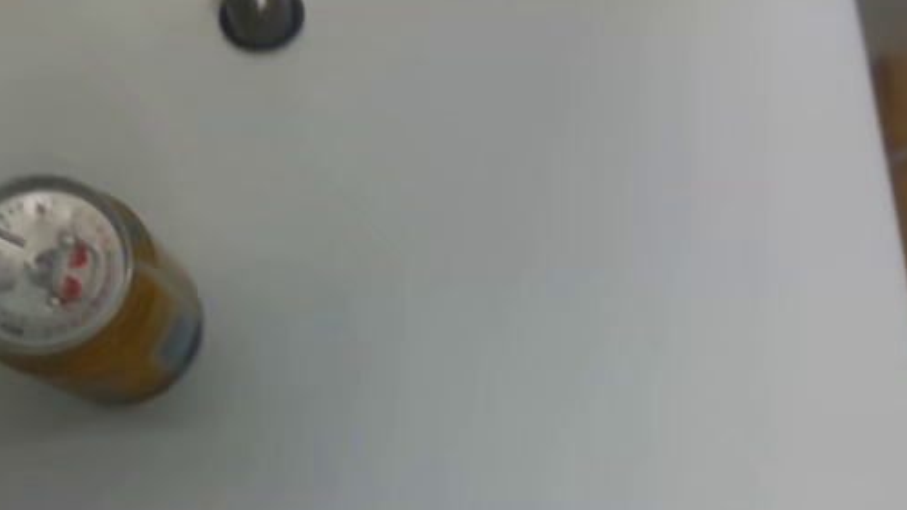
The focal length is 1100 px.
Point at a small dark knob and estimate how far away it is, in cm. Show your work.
Position in the image: (260, 4)
Edge pixels: (218, 5), (302, 5)
Apparent span = 302 − 218 = 84 px
Physical span ≈ 3.7 cm
Distance = focal length × physical span / apparent span = 1100 × 3.7 / 84 = 48.5 cm
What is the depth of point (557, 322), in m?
0.442
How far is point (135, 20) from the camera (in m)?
0.473
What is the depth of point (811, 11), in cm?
47.7
